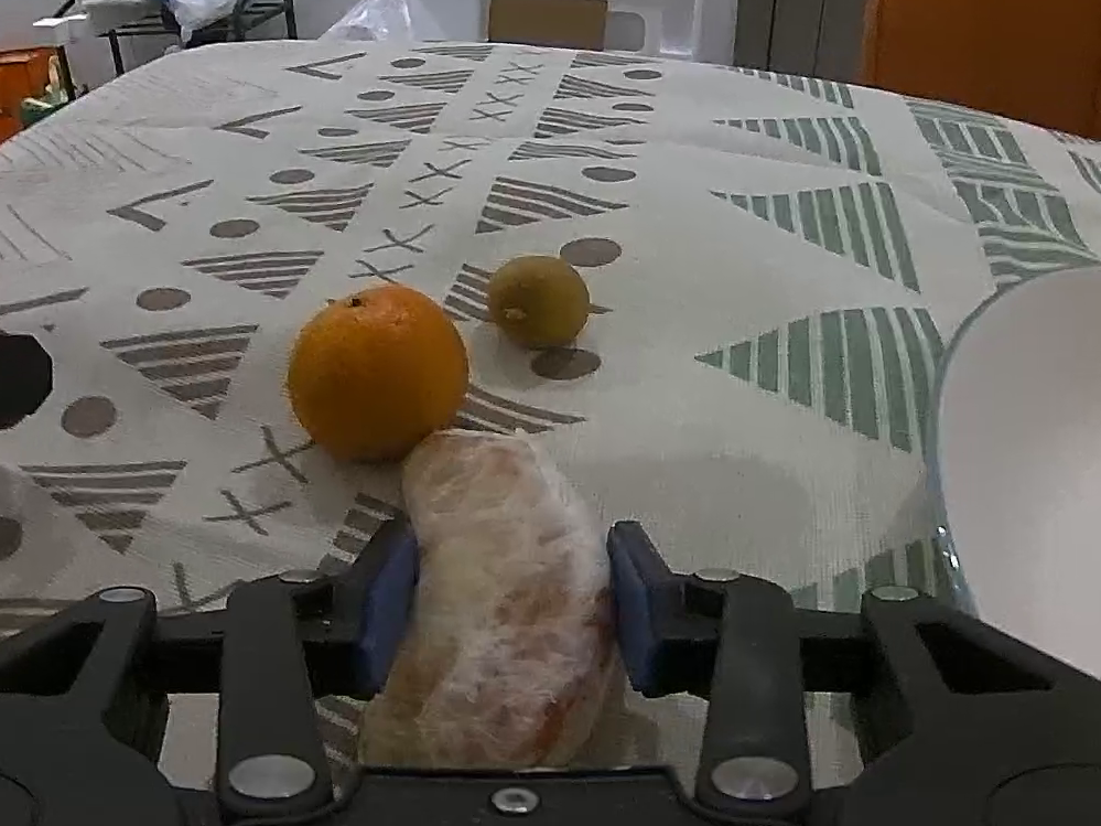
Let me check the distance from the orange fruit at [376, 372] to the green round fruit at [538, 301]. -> about 5.6 centimeters
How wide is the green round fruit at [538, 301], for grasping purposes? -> about 2.7 centimeters
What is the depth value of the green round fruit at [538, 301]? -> about 21.9 centimeters
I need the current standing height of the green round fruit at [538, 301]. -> about 2.0 centimeters
